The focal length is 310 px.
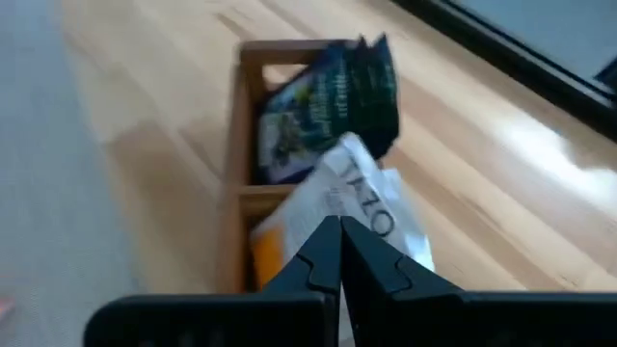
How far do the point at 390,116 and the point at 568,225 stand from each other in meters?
0.153

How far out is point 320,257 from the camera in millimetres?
73

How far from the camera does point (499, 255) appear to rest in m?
0.187

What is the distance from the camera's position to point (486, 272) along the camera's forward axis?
182 millimetres

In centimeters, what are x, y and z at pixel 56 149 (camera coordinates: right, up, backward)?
(-17.2, 1.7, -20.6)

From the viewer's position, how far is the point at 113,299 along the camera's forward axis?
0.166m

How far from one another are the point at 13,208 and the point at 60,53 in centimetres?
13.4

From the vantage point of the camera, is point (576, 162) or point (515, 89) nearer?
point (576, 162)

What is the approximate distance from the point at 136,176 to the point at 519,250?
0.798 ft

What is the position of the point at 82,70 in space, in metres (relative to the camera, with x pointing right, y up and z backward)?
(-0.180, 0.081, -0.241)

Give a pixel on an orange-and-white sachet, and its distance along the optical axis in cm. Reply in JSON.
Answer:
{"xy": [305, 214], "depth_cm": 13.4}

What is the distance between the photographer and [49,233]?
18.0 cm

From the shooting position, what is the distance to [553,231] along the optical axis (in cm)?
19.6

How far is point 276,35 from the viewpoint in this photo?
0.270 metres

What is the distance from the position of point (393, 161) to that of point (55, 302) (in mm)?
212

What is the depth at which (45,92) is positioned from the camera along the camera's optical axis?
22.9cm

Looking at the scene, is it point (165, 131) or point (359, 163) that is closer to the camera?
point (359, 163)

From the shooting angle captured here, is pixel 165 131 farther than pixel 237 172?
Yes
